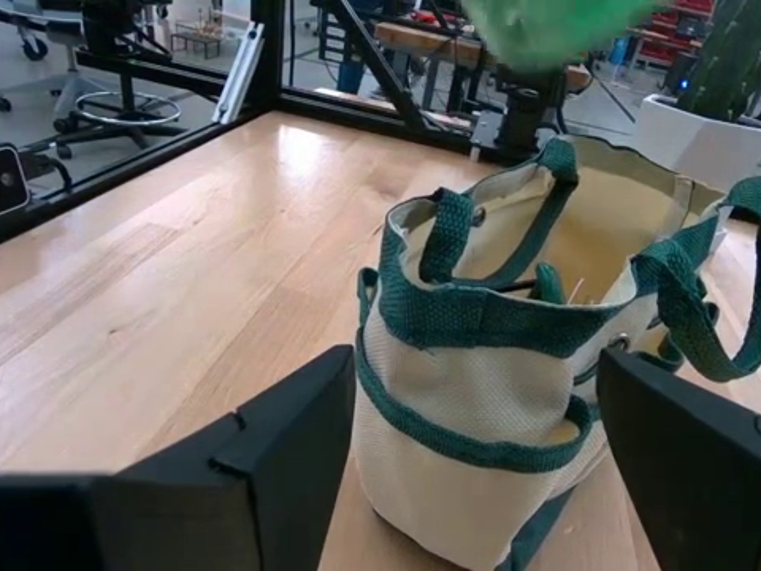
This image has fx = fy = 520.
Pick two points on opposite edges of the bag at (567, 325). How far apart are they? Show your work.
Physical size: about 20.1 cm
Edges: (554, 521), (580, 138)
Size in pixels = sqrt((580 - 554)^2 + (521 - 138)^2) = 384 px
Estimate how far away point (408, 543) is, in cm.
22.0
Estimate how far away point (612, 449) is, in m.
0.10
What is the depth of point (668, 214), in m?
0.28
